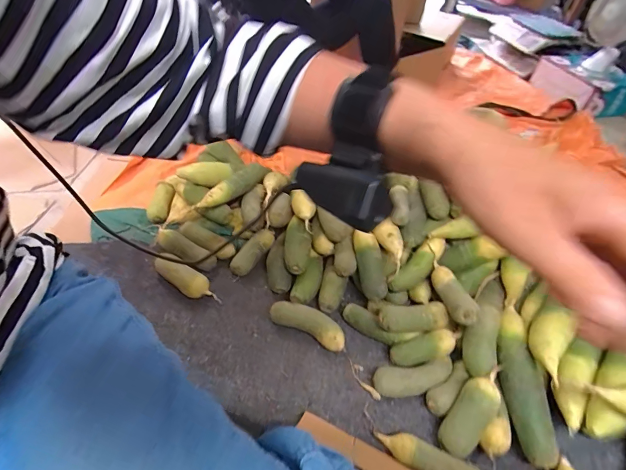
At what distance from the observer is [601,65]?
166.8cm

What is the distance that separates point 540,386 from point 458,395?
0.445 ft

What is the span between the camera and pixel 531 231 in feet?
0.530

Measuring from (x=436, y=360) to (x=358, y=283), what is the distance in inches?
8.63

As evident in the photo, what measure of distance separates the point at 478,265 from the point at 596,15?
144.8 centimetres

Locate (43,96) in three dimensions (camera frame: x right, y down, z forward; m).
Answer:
(-0.162, -0.083, 0.217)

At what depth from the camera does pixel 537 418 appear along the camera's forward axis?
1.873 feet

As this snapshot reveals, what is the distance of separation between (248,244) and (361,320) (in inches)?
11.92

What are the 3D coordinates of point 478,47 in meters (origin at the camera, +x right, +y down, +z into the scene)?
(1.021, -1.155, 2.232)

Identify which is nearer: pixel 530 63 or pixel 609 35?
pixel 609 35

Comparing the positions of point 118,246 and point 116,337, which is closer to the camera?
point 116,337

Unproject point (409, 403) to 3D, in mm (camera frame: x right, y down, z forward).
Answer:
(164, 288, 617)

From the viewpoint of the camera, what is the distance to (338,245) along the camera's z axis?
0.774 metres

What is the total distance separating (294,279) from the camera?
0.763 meters

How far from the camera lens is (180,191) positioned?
0.864 m

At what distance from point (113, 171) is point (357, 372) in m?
0.872

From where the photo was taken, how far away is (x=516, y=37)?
2.134 metres

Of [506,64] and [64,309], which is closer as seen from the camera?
[64,309]

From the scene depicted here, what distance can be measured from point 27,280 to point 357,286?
1.948ft

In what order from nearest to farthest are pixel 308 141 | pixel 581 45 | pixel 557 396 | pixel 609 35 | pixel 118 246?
pixel 308 141 < pixel 557 396 < pixel 118 246 < pixel 609 35 < pixel 581 45

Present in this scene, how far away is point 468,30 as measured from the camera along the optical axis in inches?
87.98

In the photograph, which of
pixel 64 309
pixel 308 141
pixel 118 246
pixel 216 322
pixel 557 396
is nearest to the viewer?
pixel 308 141

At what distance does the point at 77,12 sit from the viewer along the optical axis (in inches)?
7.78
